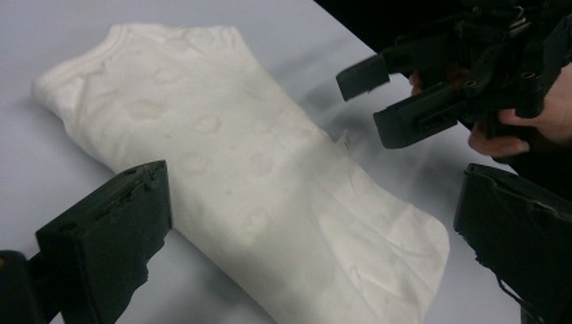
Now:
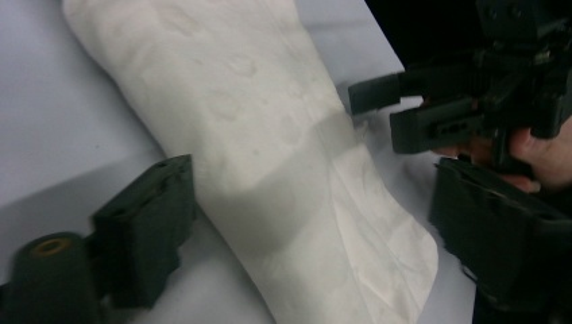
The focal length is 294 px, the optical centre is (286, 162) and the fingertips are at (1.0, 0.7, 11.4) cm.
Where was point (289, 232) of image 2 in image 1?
[267, 251]
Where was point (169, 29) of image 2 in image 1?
[140, 119]
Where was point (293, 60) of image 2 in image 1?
[257, 101]
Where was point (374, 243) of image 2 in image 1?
[370, 240]
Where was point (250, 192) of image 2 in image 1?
[226, 227]
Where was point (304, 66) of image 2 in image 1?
[268, 103]
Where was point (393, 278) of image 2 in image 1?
[394, 268]
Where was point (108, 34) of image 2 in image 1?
[97, 139]
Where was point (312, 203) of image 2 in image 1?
[289, 220]
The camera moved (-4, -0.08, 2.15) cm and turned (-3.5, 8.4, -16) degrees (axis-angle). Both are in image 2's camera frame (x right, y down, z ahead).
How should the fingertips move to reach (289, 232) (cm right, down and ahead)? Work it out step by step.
In image 1: (267, 251)
Lens distortion: small
With the camera's turn undone = (267, 251) rotated by (3.5, -8.4, 16) degrees = (202, 219)
Shift in x = 202 − 289 = -87 px
Pixels from centre = 202 − 286 = -84 px
Depth = (focal length × move right − pixels from centre × move ahead) / shift = (294 × (-4) − (-84) × 2.15) / (-87) = (-1176 − (-180.6)) / (-87) = -995.4 / (-87) = 11.4 cm
Right of the camera = (x − centre x) × depth / focal length = (289 − 286) × 11.4 / 294 = 0.1 cm
Down from the camera = (y − centre y) × depth / focal length = (232 − 162) × 11.4 / 294 = 2.7 cm
From the fingertips = (right, down, depth) − fingertips = (0.1, 2.7, 11.4) − (1.0, 0.7, 11.4) = (-0.9, 2.0, 0.0) cm
Would the fingertips close on that exact spot? no
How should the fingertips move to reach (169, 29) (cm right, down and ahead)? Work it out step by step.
In image 1: (140, 119)
Lens distortion: small
With the camera's turn undone = (140, 119) rotated by (3.5, -8.4, 16) degrees = (102, 47)
Shift in x = 102 − 169 = -67 px
Pixels from centre = 102 − 286 = -184 px
Depth = (focal length × move right − pixels from centre × move ahead) / shift = (294 × (-4) − (-184) × 2.15) / (-67) = (-1176 − (-395.6)) / (-67) = -780.4 / (-67) = 11.6 cm
Right of the camera = (x − centre x) × depth / focal length = (169 − 286) × 11.6 / 294 = -4.6 cm
Down from the camera = (y − centre y) × depth / focal length = (29 − 162) × 11.6 / 294 = -5.2 cm
From the fingertips = (right, down, depth) − fingertips = (-4.6, -5.2, 11.6) − (1.0, 0.7, 11.4) = (-5.6, -5.9, 0.2) cm
Would the fingertips close on that exact spot? no
